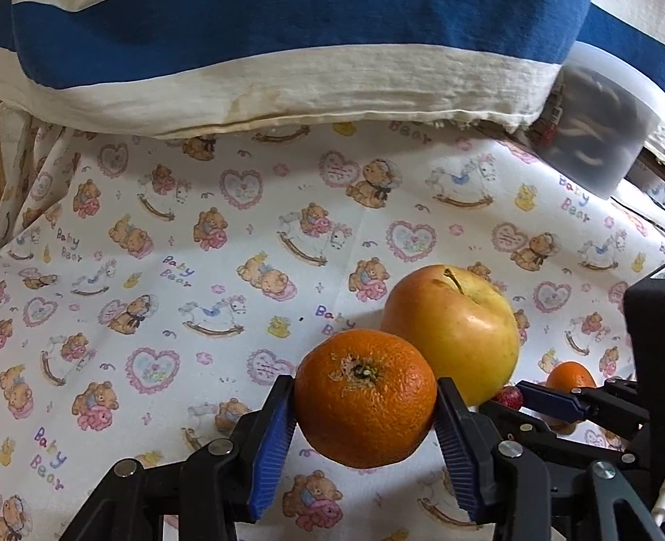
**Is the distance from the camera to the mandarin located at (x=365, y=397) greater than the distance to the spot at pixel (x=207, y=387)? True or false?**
false

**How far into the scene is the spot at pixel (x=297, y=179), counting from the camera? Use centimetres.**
about 23.2 centimeters

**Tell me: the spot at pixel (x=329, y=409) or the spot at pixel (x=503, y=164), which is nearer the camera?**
the spot at pixel (x=329, y=409)

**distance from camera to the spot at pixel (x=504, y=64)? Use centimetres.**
about 14.1 centimeters

